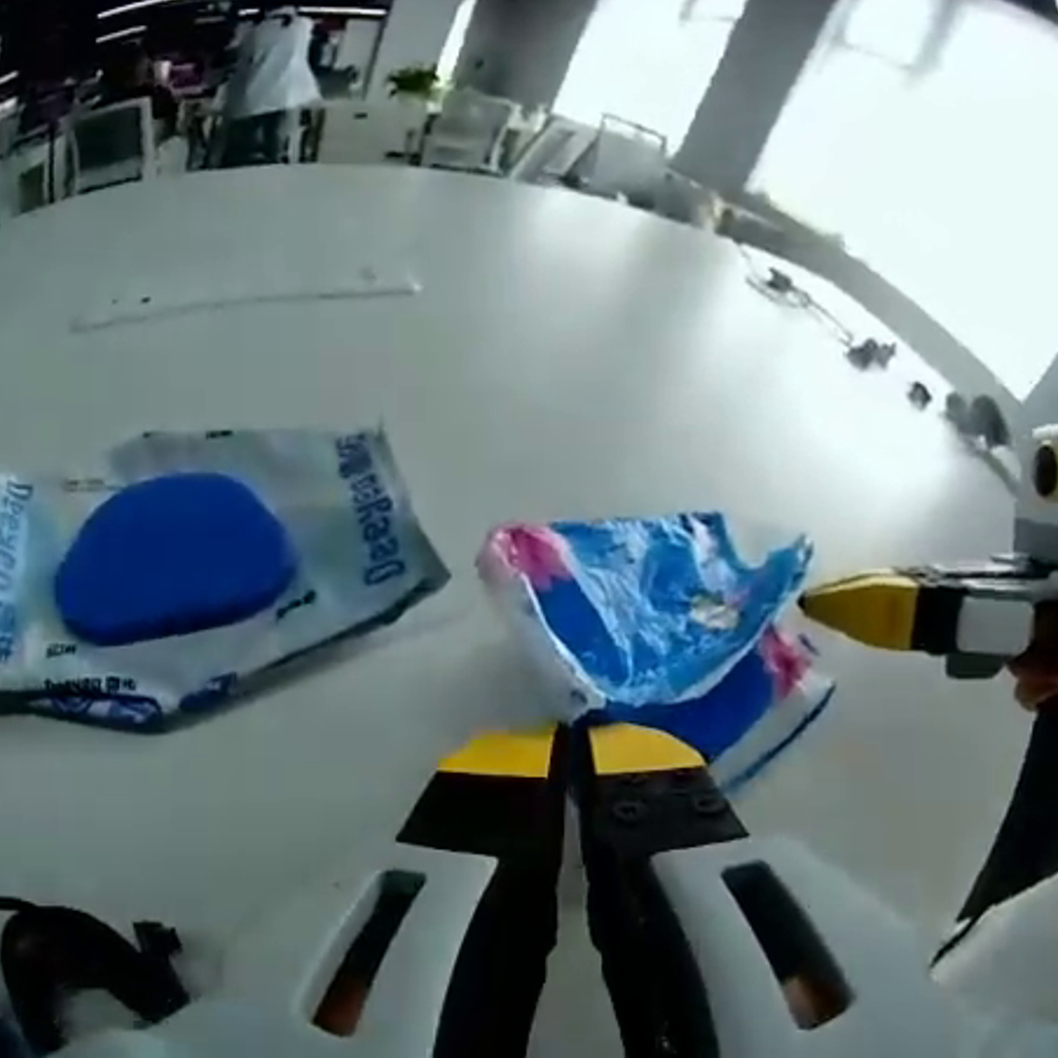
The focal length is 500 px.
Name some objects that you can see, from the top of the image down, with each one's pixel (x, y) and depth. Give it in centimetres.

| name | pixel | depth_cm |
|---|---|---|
| white chair | [469, 129] | 233.5 |
| white chair | [352, 132] | 204.1 |
| white chair | [560, 143] | 148.0 |
| white chair | [626, 157] | 177.1 |
| blue oval object | [167, 555] | 15.1 |
| white blue plastic bag | [663, 623] | 15.5 |

